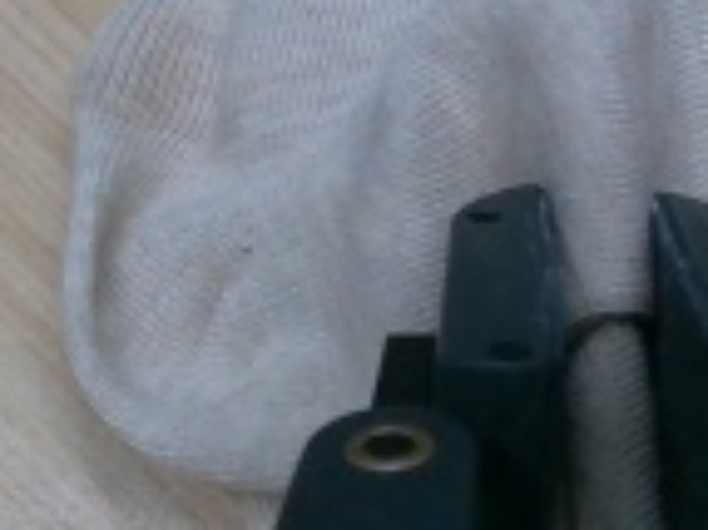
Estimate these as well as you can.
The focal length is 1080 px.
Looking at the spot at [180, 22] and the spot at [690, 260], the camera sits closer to the spot at [690, 260].
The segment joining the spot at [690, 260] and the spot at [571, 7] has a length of 3 cm.
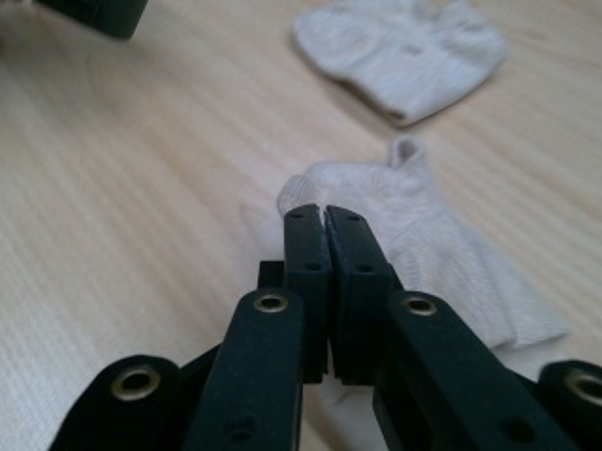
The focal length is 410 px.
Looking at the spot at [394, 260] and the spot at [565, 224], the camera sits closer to the spot at [394, 260].
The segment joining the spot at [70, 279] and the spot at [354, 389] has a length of 10 cm.
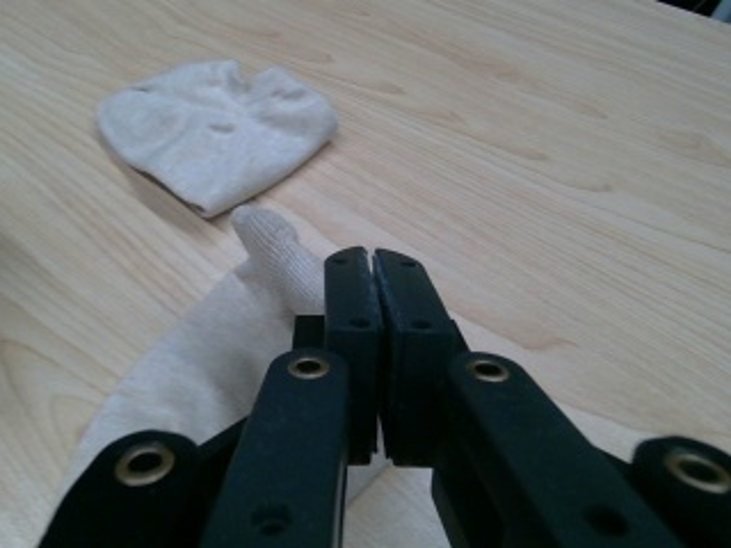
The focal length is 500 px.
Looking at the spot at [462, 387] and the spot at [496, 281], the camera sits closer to the spot at [462, 387].
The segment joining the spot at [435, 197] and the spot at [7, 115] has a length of 21 cm.
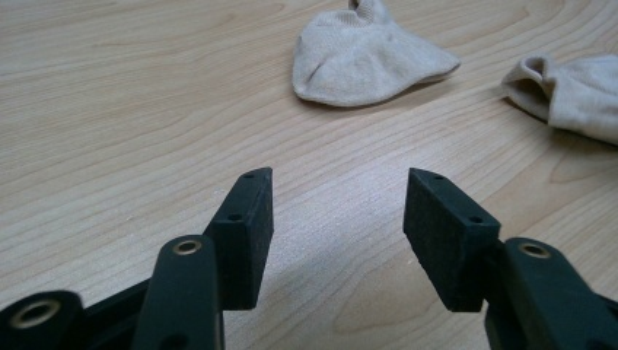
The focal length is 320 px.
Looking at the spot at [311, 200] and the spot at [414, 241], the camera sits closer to the spot at [414, 241].
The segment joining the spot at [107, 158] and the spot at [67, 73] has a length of 8 cm.
